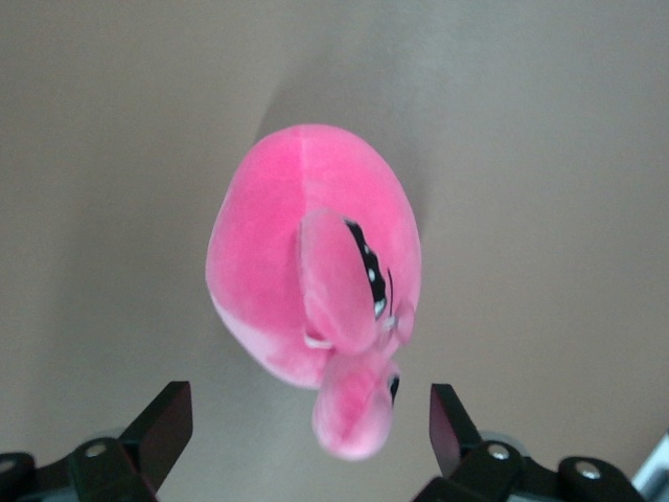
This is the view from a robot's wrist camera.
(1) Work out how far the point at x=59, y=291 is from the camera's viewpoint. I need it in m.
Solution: 0.379 m or so.
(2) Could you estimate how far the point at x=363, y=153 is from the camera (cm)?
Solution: Around 23.4 cm.
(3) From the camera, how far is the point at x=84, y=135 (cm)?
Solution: Somewhere near 33.5 cm.
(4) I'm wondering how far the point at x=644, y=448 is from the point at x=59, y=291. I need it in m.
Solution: My estimate is 0.591 m.
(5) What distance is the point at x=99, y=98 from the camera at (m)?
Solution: Maybe 0.327 m.
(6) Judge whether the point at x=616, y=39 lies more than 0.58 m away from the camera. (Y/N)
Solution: N
